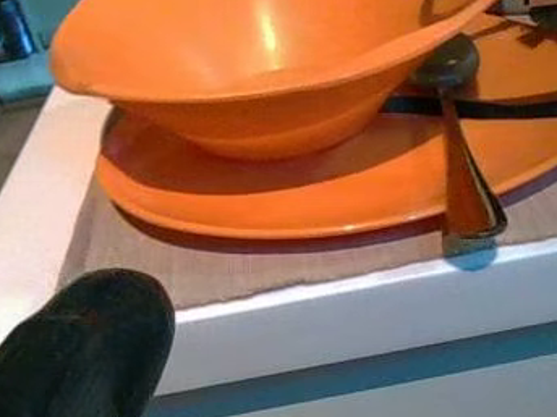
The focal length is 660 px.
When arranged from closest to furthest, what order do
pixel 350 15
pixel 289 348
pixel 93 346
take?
1. pixel 93 346
2. pixel 289 348
3. pixel 350 15

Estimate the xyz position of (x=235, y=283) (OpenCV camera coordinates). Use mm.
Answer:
(-15, 26, 228)

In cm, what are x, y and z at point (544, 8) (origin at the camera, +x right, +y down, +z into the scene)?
(13.2, -9.9, 32.4)

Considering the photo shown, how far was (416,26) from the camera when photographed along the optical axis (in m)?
0.30

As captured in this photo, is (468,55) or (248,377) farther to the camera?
(468,55)

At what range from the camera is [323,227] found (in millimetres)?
224

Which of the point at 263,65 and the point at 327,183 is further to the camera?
the point at 263,65

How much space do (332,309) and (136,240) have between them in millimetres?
84

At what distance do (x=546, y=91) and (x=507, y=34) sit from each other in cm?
6.3

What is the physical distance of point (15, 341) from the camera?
7.5 cm

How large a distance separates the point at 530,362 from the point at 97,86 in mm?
199

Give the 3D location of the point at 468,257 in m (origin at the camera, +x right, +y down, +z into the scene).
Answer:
(0.064, 0.017, 0.219)

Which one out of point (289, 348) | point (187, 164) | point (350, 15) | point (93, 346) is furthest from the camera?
point (350, 15)

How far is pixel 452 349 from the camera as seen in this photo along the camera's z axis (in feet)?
0.84

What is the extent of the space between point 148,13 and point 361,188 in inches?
5.98

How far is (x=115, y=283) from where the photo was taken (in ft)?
0.29

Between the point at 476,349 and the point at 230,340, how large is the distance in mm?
102

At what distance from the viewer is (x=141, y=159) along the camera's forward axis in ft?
0.96

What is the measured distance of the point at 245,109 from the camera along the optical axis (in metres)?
0.22

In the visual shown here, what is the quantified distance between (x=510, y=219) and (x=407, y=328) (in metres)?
0.05

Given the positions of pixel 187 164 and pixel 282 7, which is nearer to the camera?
pixel 187 164

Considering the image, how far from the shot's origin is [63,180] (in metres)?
0.30

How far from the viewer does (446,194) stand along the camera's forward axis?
23.0cm
